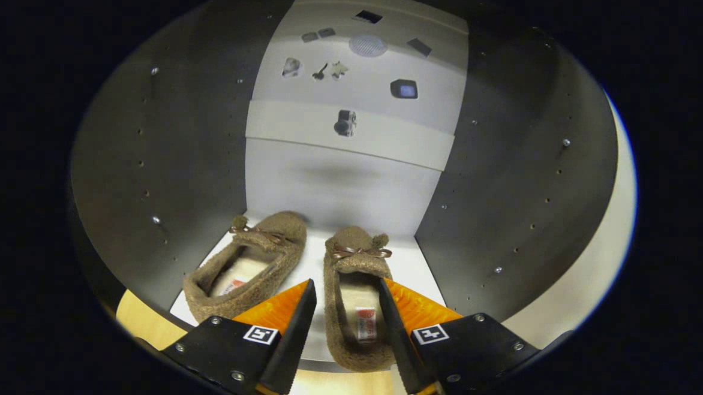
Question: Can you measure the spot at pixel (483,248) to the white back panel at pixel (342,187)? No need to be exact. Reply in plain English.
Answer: The 3D distance between the spot at pixel (483,248) and the white back panel at pixel (342,187) comes to 24 cm.

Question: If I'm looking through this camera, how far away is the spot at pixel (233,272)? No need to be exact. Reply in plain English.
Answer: The distance between the camera and the spot at pixel (233,272) comes out to 17 cm.

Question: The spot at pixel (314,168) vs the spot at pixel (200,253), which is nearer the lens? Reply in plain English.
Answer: In this photo, of the spot at pixel (314,168) and the spot at pixel (200,253), the one closer to the camera is the spot at pixel (200,253).

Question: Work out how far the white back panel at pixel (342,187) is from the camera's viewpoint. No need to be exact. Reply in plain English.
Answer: As far as I can tell, the white back panel at pixel (342,187) is 33 cm from the camera.

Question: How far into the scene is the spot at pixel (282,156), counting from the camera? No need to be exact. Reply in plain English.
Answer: The camera sees the spot at pixel (282,156) at a depth of 30 cm.

